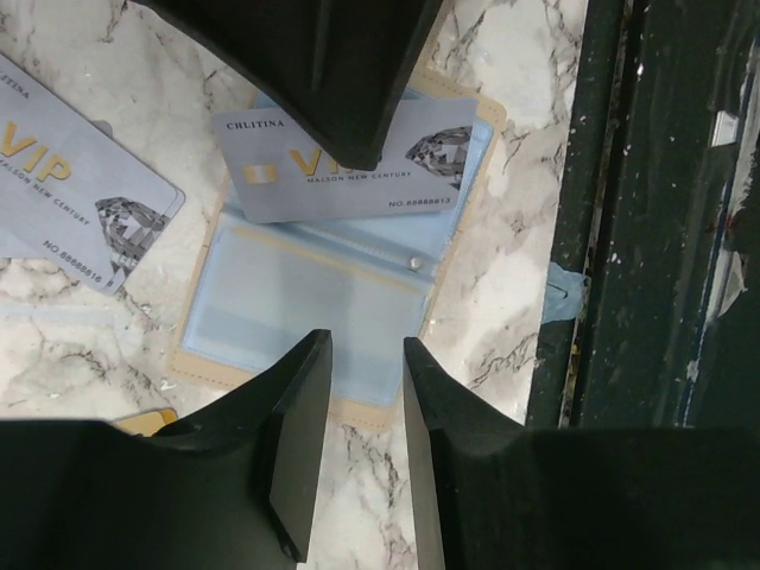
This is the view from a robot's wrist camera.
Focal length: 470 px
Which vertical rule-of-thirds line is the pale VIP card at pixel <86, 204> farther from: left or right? right
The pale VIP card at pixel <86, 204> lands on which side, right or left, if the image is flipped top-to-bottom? left
